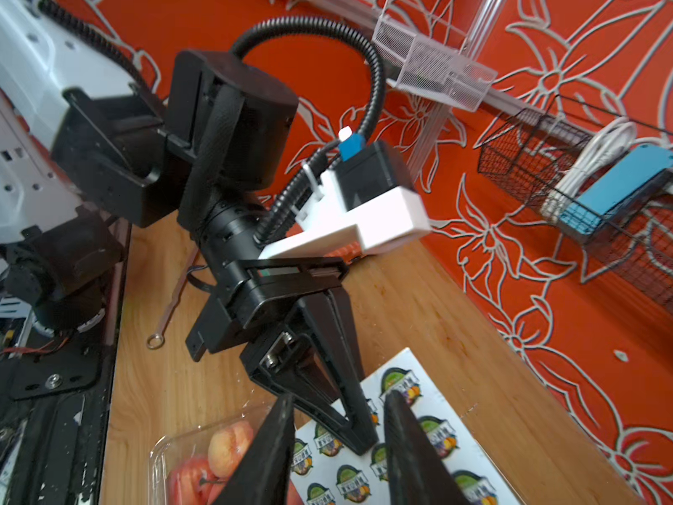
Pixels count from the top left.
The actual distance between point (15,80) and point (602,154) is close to 67.0 cm.
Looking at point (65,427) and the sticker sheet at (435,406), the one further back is point (65,427).
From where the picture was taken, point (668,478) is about 45.6 cm away.
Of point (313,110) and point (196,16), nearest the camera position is point (196,16).
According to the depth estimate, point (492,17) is 60.6 cm from the camera.
